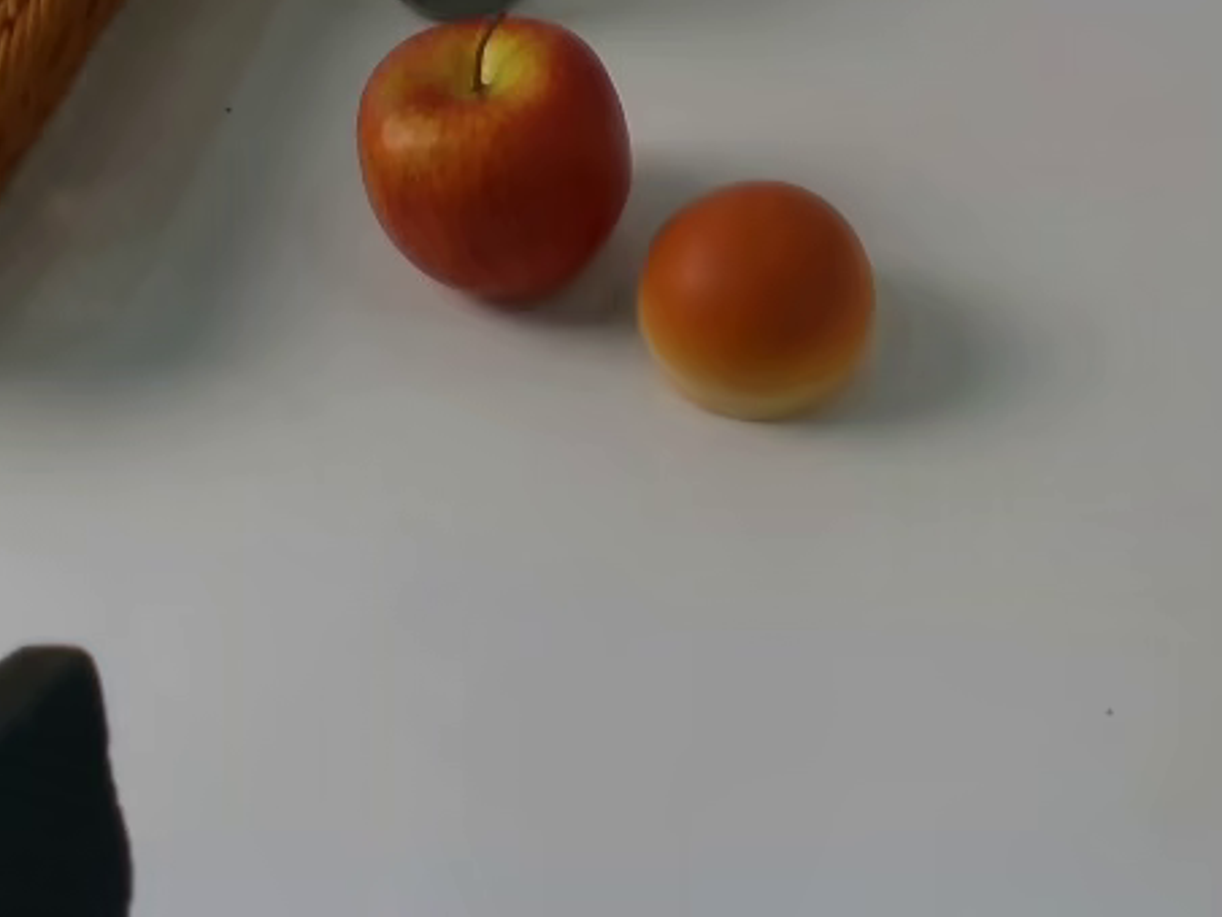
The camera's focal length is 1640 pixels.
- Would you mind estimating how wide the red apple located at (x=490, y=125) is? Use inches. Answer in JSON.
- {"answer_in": 3.0}
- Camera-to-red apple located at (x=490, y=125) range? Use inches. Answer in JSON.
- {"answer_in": 17.8}
